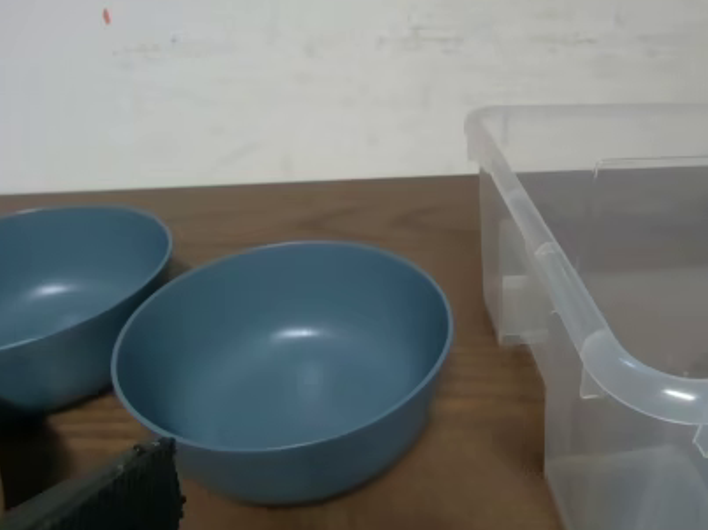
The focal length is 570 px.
- Kindly provide the distance between the blue bowl at x=281, y=351 and the container at x=640, y=197. (Unit: centimeters)
- 27.6 cm.
- Compute the depth of the blue bowl at x=281, y=351 in camera coordinates. (Unit: centimeters)
- 36.5 cm.
- The container at x=640, y=197 is how far from the camera? (Unit: centimeters)
- 42.0 cm.
- How wide should I open the fingers to get around the blue bowl at x=281, y=351? (Unit: centimeters)
- 16.0 cm.
